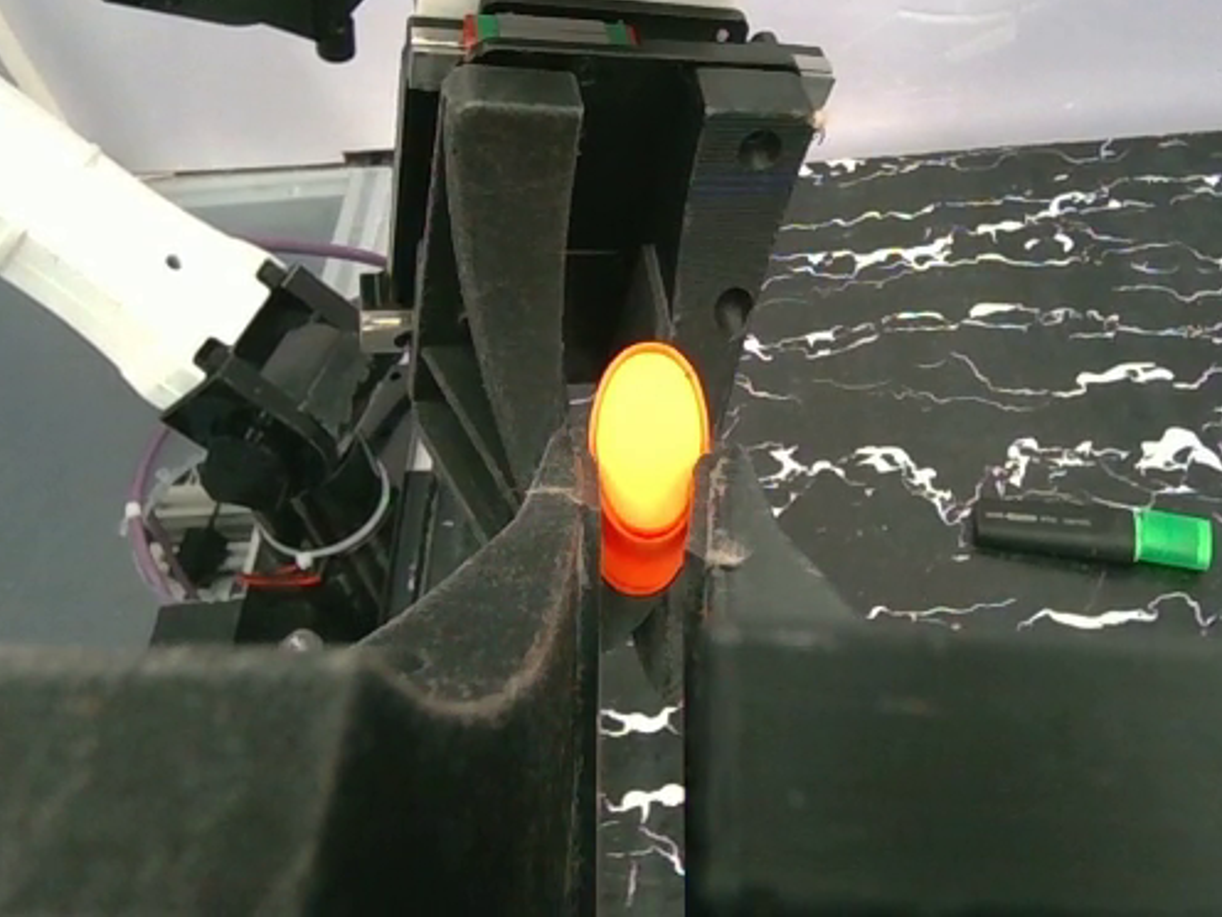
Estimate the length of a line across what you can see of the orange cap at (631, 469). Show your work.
Actual span ≈ 1.2 cm
Endpoints: (597, 469), (693, 469)
Span in pixels = 693 - 597 = 96 px
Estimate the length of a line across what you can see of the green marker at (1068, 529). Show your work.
Actual span ≈ 10.6 cm
Endpoints: (971, 520), (1211, 543)
Span in pixels = √((1211 - 971)² + (543 - 520)²) = 241 px
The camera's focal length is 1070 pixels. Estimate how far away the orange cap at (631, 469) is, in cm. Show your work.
Distance = focal length · actual span / span in pixels = 1070 · 1.2 / 96 = 13.4 cm
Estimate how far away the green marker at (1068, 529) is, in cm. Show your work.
Distance = focal length · actual span / span in pixels = 1070 · 10.6 / 241 = 47.1 cm
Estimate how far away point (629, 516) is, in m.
0.112
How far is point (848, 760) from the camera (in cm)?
3.2
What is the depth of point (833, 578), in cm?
49.8
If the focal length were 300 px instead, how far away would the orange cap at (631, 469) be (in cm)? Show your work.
Distance = focal length · actual span / span in pixels = 300 · 1.2 / 96 = 3.8 cm
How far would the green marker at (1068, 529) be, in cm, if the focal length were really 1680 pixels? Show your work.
Distance = focal length · actual span / span in pixels = 1680 · 10.6 / 241 = 73.9 cm
